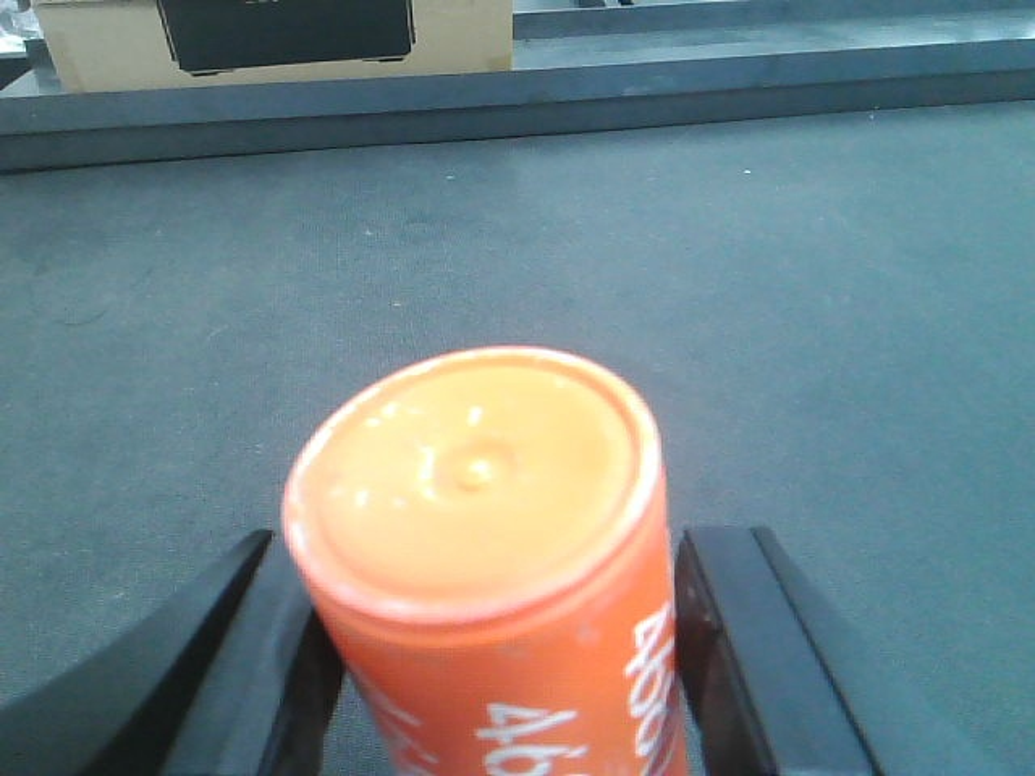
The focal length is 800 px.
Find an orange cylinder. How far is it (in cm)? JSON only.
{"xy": [476, 485], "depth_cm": 10.2}
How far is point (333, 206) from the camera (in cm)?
80.8
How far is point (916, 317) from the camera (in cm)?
67.2
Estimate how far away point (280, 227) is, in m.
0.78
